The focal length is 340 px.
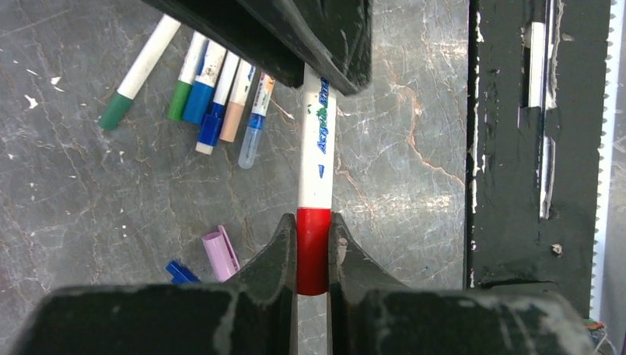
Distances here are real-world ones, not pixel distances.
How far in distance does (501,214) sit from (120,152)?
1.070 feet

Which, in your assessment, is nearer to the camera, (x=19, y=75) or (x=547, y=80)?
(x=19, y=75)

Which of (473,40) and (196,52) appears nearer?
(196,52)

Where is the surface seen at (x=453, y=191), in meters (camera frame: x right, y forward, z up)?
(0.122, 0.289, -0.013)

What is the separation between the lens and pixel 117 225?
0.909 ft

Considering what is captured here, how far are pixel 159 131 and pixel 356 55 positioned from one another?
20.9 centimetres

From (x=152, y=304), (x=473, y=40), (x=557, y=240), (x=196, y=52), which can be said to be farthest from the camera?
(x=557, y=240)

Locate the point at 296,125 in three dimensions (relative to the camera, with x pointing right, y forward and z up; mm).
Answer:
(-13, 275, 42)

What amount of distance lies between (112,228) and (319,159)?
23.5 cm

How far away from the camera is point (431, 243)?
0.964ft

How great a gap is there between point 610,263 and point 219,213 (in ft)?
1.168

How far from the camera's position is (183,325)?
0.105 ft

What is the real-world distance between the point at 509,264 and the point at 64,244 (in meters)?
0.382

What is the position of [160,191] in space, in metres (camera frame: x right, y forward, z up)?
(-0.124, 0.276, -0.011)

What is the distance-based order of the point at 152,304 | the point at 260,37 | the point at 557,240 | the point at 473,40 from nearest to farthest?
the point at 152,304 → the point at 260,37 → the point at 473,40 → the point at 557,240

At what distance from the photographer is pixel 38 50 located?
0.846 ft

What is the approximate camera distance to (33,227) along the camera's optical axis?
274 mm

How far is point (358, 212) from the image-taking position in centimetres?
28.7

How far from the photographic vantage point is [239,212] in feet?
0.923

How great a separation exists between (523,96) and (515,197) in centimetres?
8.7

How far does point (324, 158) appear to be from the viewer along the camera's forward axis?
120mm

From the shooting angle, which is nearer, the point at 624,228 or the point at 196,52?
the point at 196,52

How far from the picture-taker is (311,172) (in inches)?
4.70
